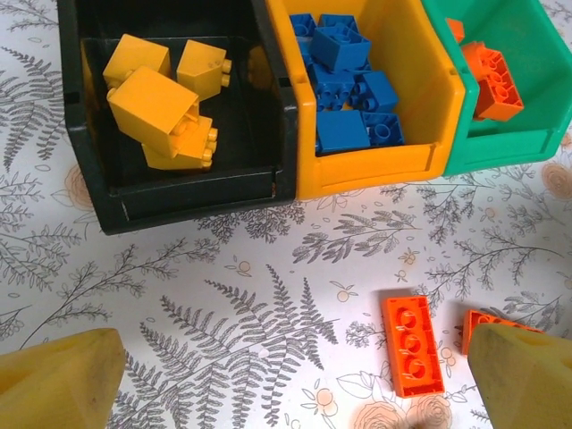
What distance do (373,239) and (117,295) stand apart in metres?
0.18

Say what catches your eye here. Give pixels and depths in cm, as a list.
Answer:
- black bin (197,201): 21.4 cm

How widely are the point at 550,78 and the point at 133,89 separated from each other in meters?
0.32

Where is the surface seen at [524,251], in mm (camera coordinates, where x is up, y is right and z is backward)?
(-32, 204, -299)

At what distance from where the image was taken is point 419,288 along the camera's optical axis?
0.27 metres

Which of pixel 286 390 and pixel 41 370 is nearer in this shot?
pixel 41 370

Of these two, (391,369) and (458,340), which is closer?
(391,369)

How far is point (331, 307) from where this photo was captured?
9.66 inches

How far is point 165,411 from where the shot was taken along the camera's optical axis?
0.666 feet

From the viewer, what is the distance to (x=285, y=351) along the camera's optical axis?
22.9 cm

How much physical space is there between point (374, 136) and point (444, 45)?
7.9cm

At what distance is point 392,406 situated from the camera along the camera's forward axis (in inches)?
9.14

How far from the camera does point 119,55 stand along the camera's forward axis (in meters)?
0.23

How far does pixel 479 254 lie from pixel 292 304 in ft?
0.54

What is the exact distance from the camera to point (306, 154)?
21.7 cm

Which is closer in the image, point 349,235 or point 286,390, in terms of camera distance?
point 286,390

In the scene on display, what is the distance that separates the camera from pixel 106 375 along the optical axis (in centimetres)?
8.7

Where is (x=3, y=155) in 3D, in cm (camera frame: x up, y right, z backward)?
(4.0, -19.1, -23.1)
